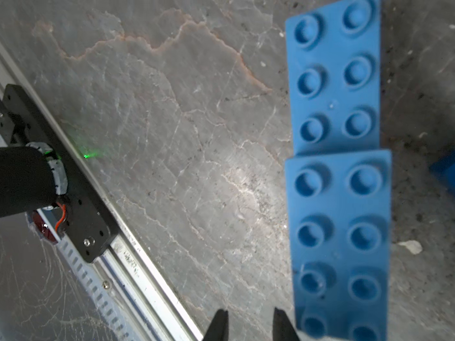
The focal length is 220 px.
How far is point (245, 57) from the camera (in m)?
0.147
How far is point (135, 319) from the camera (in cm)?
25.1
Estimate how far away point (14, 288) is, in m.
0.362
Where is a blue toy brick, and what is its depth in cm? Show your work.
Location: (332, 35)
Edge pixels: (289, 79), (379, 75)
Size in the image = sqrt((379 - 289)^2 + (79 - 75)^2) = 90 px
True size: about 3.0 cm
Depth = focal length * true size / size in the image = 220 * 3.0 / 90 = 7.3 cm
